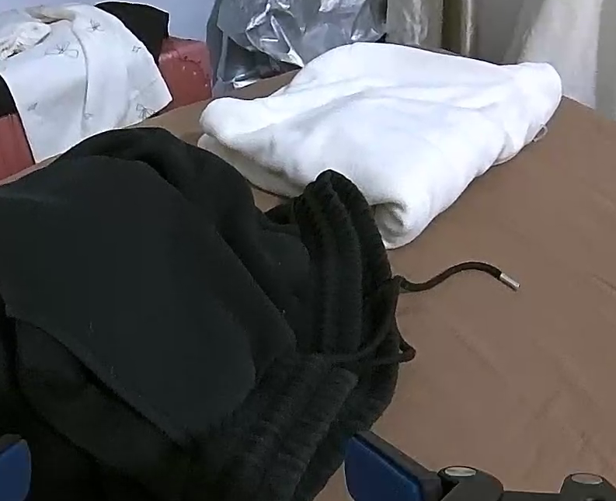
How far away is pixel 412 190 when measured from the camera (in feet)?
1.57

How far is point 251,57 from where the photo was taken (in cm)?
117.0

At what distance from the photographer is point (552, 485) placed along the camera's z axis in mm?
320

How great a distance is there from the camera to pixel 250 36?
113.0cm

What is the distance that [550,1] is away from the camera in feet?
3.28

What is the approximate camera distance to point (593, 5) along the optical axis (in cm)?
94.6

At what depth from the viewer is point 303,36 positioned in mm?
1189
